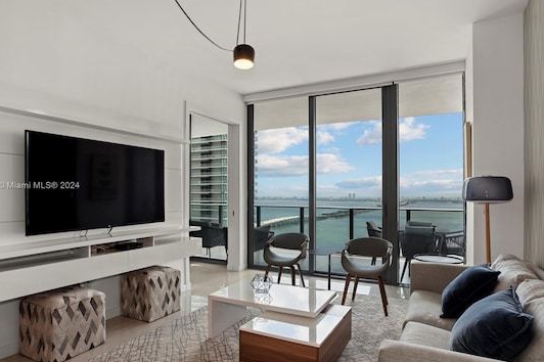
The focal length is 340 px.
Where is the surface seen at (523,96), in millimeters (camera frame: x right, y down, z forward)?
(2217, -745, 2993)

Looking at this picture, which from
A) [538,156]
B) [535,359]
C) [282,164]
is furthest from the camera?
[282,164]

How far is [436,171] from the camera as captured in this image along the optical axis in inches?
170

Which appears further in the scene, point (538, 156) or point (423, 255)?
point (423, 255)

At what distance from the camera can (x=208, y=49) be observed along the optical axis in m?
3.73

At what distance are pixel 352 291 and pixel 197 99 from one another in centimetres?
318

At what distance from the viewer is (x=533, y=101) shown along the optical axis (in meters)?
2.72

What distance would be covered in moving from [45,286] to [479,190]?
335 centimetres

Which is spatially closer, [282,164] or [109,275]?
[109,275]

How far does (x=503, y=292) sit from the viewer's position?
70.1 inches

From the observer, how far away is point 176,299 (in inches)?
139

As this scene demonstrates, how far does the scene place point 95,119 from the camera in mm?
3282

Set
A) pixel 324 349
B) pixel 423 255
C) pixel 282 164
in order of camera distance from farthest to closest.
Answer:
pixel 282 164, pixel 423 255, pixel 324 349

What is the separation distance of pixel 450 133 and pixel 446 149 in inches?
8.2

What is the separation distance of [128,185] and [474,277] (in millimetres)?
3092

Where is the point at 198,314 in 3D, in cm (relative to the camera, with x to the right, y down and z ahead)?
(-73, 133, 339)

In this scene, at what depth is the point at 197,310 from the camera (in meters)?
3.51

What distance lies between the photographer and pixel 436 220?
14.3 ft

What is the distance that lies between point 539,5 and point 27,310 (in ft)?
14.6

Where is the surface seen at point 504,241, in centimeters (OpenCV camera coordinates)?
(211, 55, 305)

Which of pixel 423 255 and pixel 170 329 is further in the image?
pixel 423 255

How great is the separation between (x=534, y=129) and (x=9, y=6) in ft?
13.7

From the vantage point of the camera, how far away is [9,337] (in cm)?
260
